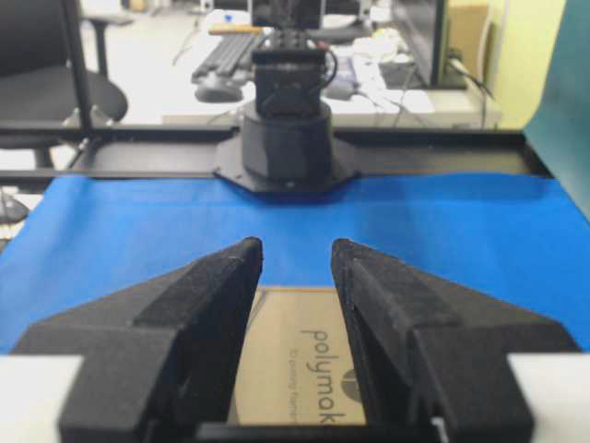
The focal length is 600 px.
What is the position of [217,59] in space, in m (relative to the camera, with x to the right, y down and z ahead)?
(-0.154, -0.354, 1.244)

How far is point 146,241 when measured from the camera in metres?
0.657

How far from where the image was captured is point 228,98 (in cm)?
109.6

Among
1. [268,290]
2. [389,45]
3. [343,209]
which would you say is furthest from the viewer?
[389,45]

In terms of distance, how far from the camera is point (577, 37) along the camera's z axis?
0.660m

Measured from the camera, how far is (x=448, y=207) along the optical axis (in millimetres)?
727

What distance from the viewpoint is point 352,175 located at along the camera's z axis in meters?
0.764

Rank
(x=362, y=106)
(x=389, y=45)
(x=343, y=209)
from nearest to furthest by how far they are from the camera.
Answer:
(x=343, y=209), (x=362, y=106), (x=389, y=45)

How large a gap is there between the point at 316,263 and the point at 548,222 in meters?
0.288

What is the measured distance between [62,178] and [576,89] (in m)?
0.633

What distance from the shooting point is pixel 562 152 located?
73.5 cm

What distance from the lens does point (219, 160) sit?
789 millimetres

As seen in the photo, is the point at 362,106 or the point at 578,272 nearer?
the point at 578,272

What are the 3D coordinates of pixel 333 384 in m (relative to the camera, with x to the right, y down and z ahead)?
(0.034, 0.124, 0.481)

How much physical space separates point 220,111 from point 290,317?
596mm

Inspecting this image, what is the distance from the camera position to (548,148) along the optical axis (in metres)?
0.775

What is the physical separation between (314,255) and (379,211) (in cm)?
12.2

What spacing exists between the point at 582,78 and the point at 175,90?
72.6 centimetres

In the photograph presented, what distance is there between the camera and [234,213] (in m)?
0.708

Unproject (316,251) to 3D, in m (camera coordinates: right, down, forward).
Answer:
(0.027, 0.023, 0.645)

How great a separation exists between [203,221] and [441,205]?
0.288 m

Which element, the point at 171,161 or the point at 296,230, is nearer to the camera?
the point at 296,230
